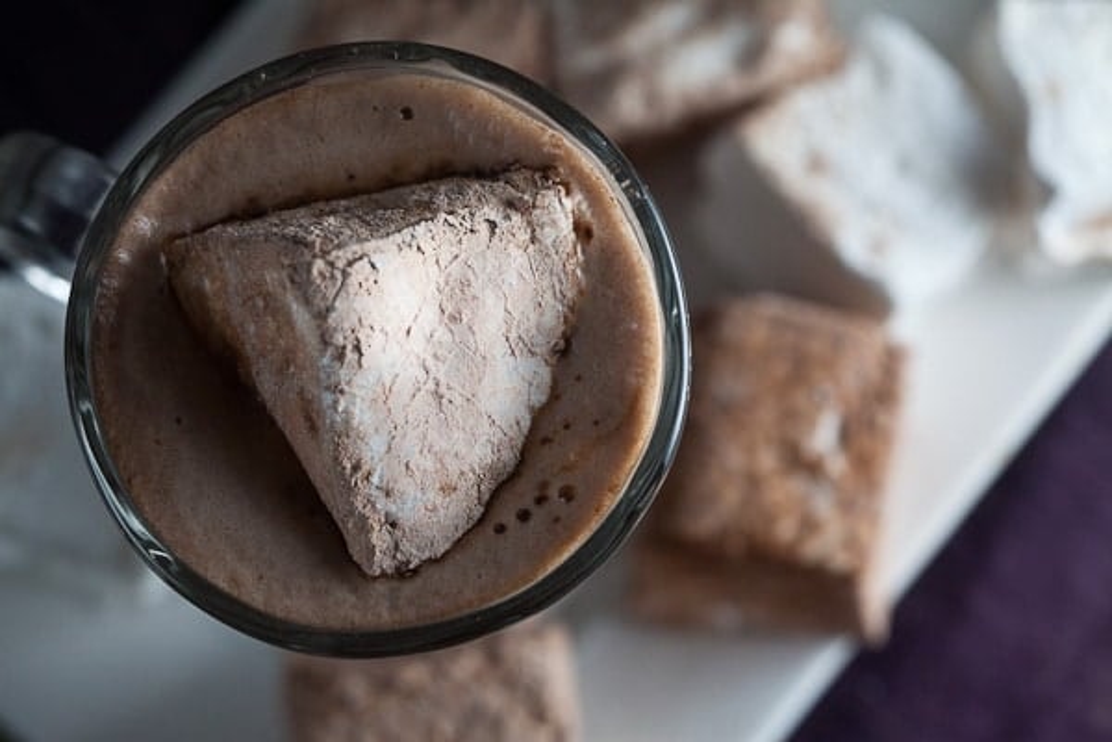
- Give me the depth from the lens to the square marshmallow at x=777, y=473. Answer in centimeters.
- 36.8 cm
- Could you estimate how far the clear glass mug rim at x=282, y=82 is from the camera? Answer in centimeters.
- 25.7 cm
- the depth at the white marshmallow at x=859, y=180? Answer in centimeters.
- 37.5 cm
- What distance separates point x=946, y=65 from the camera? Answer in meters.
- 0.380 m
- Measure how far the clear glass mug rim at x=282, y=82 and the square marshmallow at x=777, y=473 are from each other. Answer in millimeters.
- 139 mm
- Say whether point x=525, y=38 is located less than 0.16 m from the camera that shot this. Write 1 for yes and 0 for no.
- 0
